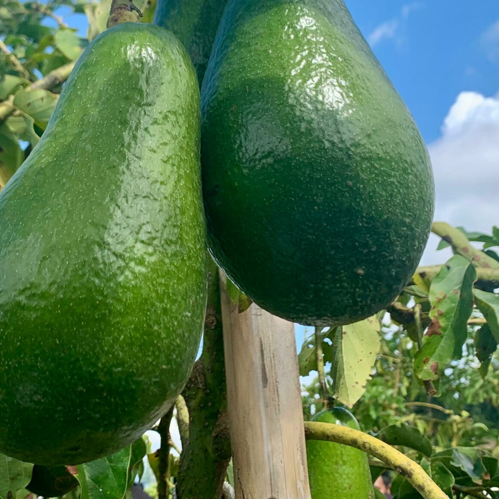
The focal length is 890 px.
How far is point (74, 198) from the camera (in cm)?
30.6
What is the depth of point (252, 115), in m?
0.34
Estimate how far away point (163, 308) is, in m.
0.30
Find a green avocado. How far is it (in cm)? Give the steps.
Pixel: (86, 265)
Opposite edges: (30, 461), (156, 26)
Size in the image = sqrt((156 - 30)^2 + (461 - 26)^2) = 453 px
True size ≈ 15.3 cm
Depth = focal length * true size / size in the image = 890 * 15.3 / 453 = 30.1 cm
